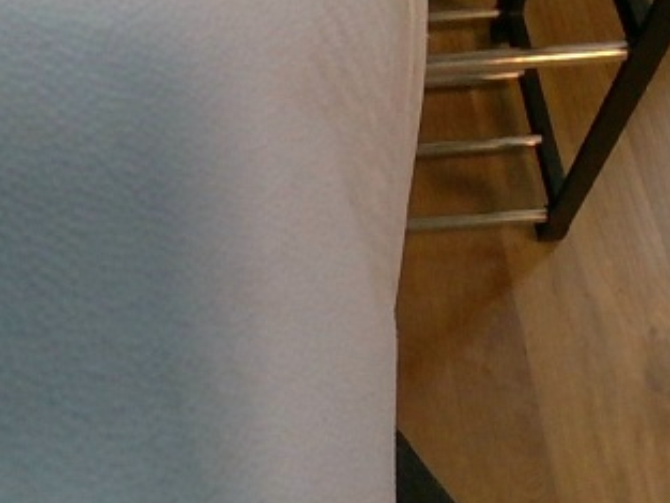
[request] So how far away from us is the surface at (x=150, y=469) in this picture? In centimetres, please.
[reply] About 6.3 cm.
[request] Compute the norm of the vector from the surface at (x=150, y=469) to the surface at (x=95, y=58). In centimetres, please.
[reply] 3.1 cm
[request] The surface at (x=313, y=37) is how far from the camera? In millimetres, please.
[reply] Maybe 72 mm.
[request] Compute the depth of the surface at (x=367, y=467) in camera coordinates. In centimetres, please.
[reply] Depth: 7.5 cm.
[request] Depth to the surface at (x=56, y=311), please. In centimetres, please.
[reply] Close to 6.2 cm.
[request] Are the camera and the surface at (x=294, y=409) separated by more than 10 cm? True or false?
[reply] false
